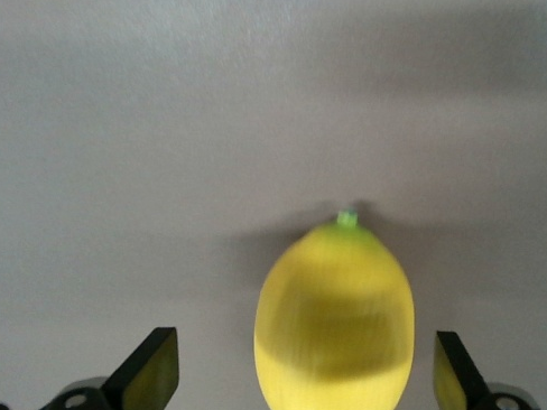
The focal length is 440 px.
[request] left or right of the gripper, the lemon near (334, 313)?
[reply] right
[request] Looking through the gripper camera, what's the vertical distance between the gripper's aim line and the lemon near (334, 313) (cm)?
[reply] up: 2.0
